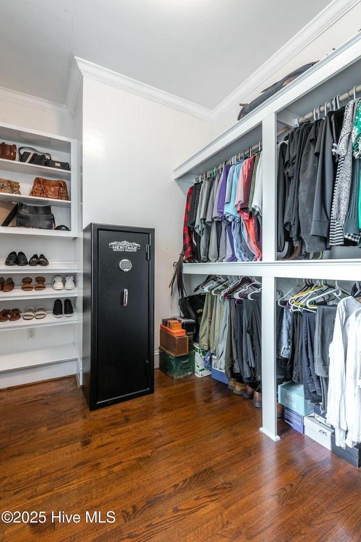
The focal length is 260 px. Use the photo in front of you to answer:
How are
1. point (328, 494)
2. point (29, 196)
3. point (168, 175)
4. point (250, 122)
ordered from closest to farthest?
point (328, 494) < point (250, 122) < point (29, 196) < point (168, 175)

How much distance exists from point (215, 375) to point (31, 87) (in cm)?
359

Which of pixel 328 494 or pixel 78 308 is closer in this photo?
pixel 328 494

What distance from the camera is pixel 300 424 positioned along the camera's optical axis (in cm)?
175

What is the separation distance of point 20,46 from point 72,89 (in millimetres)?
537

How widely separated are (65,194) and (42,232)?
532 millimetres

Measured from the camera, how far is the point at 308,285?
6.40 ft

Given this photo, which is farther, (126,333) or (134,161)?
(134,161)

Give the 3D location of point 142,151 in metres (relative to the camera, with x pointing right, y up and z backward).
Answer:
(-0.42, 1.33, -2.83)

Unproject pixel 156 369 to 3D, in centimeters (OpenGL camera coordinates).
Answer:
(-27, -109, -283)

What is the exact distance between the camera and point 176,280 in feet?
9.89

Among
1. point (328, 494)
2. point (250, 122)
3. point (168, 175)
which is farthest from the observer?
point (168, 175)

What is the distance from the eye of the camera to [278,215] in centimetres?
174

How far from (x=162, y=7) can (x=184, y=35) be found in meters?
0.31

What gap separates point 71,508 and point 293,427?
56.4 inches

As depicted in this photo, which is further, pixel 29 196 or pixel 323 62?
pixel 29 196

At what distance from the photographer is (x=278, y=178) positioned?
1.76m

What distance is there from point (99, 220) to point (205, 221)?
1.07 m

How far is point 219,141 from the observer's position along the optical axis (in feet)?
7.30

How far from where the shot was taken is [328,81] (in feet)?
4.77

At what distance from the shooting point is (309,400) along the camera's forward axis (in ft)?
5.20

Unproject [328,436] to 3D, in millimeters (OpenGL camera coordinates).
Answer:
(914, -1019, -1577)

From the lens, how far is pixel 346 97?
144 cm
